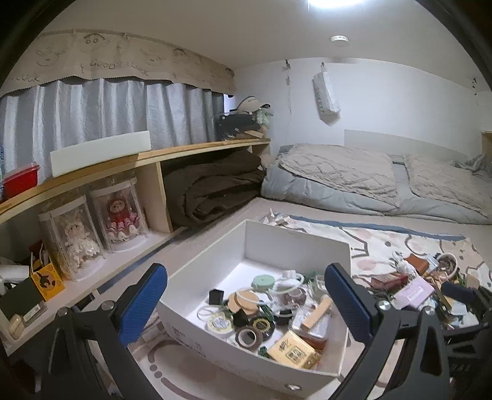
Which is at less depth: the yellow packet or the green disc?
The yellow packet.
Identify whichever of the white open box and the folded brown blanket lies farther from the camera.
The folded brown blanket.
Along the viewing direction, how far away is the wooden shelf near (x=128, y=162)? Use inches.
Around 17.1 inches.
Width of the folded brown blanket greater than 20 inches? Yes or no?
No.
